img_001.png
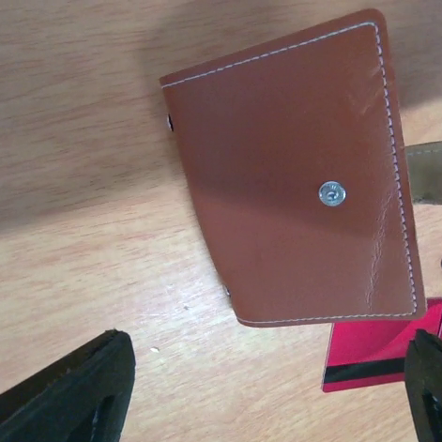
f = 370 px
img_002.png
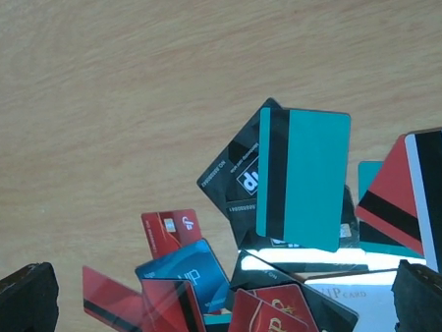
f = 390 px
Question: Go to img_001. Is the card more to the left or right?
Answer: right

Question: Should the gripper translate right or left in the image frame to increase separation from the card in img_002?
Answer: left

